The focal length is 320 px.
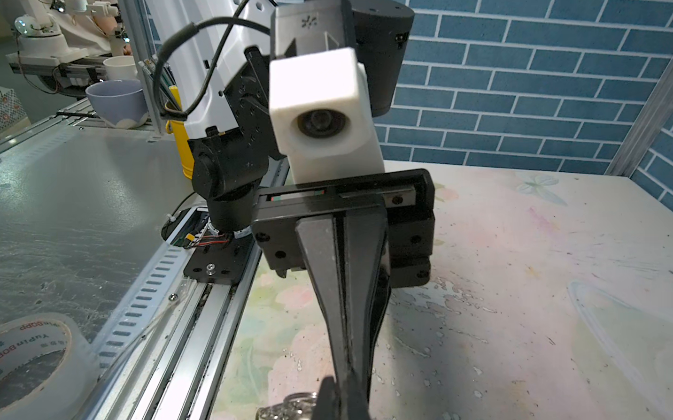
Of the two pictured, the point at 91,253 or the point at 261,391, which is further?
the point at 91,253

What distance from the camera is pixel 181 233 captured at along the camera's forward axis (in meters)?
0.458

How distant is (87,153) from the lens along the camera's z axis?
61.9 cm

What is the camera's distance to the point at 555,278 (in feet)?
1.413

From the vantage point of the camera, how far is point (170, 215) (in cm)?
48.4

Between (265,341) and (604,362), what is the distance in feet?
1.192

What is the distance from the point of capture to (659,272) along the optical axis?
45.3 centimetres

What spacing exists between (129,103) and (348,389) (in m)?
0.791

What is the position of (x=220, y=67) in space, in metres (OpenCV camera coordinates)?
(-0.098, -0.113, 0.271)

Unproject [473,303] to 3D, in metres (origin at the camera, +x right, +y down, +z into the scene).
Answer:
(0.168, 0.108, 0.391)

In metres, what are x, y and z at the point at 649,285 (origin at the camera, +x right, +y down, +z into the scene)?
(0.426, 0.096, 0.432)

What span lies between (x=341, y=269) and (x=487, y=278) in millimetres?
350

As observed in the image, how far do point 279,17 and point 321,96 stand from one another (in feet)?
0.120

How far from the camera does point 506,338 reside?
35.6 cm

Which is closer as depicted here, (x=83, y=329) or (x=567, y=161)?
(x=83, y=329)

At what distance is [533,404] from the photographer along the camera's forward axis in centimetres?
30.1

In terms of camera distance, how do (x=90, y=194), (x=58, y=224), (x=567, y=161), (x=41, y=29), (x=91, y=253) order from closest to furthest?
(x=91, y=253) → (x=58, y=224) → (x=90, y=194) → (x=567, y=161) → (x=41, y=29)

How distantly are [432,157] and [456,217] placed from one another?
23.5 cm

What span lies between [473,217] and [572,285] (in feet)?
0.527

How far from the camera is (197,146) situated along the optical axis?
35.9cm

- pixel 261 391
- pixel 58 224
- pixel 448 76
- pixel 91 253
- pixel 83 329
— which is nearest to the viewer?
pixel 261 391

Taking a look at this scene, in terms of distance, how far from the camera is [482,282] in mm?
418

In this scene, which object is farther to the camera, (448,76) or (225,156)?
(448,76)
